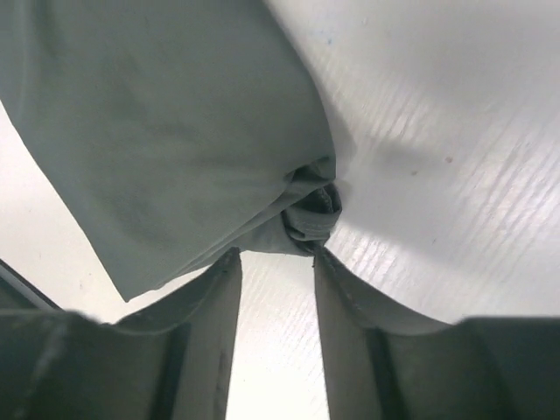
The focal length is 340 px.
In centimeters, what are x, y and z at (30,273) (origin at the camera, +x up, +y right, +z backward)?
(-6.1, -24.7, -33.6)

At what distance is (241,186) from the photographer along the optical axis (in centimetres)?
18.7

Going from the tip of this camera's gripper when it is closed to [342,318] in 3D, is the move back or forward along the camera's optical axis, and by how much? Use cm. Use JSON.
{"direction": "back", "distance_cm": 6.8}

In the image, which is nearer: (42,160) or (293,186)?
(293,186)

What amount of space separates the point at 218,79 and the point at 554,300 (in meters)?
0.203

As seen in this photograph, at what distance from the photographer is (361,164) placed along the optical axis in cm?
18.4

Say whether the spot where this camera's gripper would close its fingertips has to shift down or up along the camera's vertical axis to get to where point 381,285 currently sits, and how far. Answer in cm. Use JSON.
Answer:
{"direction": "down", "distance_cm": 2.5}

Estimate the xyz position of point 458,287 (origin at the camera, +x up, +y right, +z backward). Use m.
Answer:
(-0.040, 0.097, -0.181)

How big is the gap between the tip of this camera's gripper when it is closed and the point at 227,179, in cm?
6.1

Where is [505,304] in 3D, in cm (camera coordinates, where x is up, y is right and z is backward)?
(-4.7, 11.6, -17.3)

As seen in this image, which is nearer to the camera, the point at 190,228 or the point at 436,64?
the point at 436,64

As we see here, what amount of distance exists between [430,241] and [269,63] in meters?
0.126

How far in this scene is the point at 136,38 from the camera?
19.8 centimetres

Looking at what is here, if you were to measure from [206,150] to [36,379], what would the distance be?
0.172 metres

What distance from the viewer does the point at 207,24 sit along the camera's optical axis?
7.03 inches

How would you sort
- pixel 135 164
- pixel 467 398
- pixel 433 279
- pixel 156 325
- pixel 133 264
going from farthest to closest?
pixel 133 264 → pixel 135 164 → pixel 433 279 → pixel 156 325 → pixel 467 398

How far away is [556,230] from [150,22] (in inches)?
9.29

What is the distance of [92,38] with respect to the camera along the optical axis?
212 millimetres

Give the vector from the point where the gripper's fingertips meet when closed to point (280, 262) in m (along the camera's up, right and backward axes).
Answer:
(-0.015, 0.002, -0.072)

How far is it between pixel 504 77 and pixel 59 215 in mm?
336

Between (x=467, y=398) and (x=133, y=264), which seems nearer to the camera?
(x=467, y=398)

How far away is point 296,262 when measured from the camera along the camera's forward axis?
216mm

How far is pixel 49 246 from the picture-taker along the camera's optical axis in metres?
0.314

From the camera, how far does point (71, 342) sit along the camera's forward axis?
3.4cm

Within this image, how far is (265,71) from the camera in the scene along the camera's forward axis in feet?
0.578

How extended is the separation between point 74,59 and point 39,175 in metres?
0.126

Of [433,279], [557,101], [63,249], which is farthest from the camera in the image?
[63,249]
